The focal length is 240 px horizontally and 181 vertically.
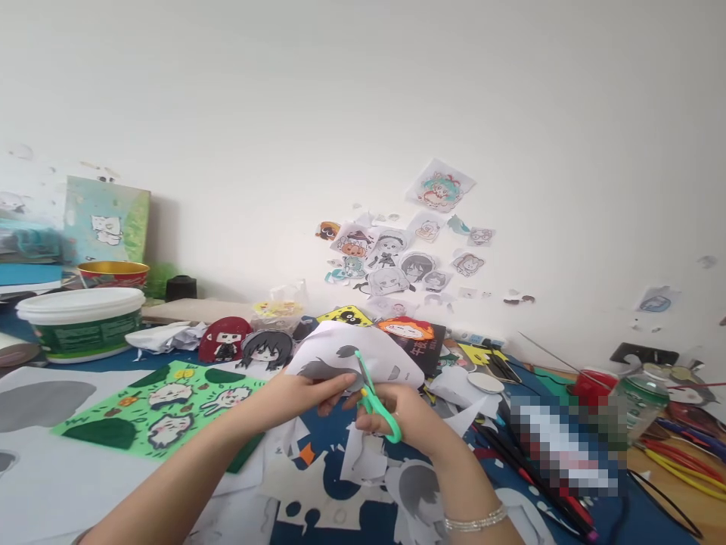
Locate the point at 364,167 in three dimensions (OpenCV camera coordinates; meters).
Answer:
(0.016, -0.712, 1.223)

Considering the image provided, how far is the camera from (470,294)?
2.230ft

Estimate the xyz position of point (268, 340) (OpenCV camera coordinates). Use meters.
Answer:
(-0.172, 0.167, 0.467)

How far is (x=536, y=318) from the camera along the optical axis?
0.689 m

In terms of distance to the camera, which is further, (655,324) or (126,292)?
(655,324)

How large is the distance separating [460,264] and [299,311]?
1.478 ft

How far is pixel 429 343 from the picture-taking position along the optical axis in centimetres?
55.3

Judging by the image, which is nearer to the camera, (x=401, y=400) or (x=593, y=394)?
(x=401, y=400)

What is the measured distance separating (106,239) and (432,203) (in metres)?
0.874

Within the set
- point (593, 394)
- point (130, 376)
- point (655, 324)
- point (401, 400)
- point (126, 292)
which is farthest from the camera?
point (655, 324)

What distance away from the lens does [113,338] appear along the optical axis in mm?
435

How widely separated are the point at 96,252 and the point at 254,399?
827 mm

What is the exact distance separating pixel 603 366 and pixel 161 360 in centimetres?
118.7

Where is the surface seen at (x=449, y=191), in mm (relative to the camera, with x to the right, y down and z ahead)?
(221, -271, 590)

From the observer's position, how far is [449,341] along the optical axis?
0.608 m

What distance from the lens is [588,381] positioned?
552mm

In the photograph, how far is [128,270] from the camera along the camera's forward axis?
0.631 metres

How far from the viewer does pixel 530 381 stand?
551 mm

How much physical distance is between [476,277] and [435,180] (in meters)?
0.360

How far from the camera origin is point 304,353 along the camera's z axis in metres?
0.260

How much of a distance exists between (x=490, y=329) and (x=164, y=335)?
2.522 ft

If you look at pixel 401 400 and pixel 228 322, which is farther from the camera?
pixel 228 322

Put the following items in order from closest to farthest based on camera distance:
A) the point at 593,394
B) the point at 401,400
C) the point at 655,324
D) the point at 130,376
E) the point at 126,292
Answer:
the point at 401,400 → the point at 130,376 → the point at 126,292 → the point at 593,394 → the point at 655,324
